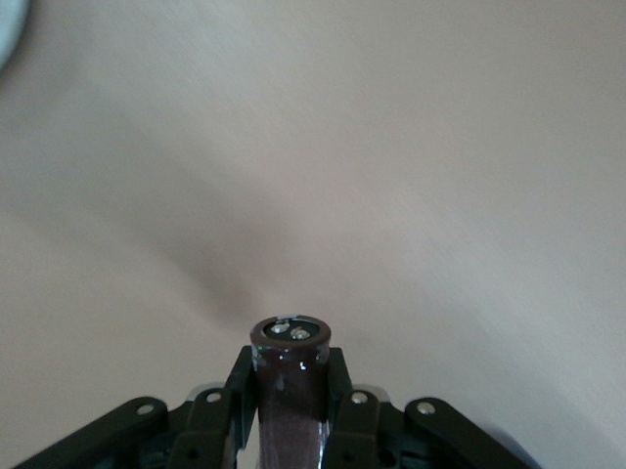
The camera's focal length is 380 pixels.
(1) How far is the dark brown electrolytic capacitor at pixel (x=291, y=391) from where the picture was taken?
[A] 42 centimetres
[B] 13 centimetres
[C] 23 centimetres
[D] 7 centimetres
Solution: B
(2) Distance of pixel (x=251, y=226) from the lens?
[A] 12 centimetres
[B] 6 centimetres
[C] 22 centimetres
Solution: C
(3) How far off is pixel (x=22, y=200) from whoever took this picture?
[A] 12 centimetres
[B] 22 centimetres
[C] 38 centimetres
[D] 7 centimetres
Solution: B
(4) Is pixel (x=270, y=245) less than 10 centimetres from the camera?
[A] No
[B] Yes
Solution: A
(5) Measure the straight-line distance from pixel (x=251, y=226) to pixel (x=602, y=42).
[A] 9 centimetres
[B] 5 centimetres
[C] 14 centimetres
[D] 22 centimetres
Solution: D
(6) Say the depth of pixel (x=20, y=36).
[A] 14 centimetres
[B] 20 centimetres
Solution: B
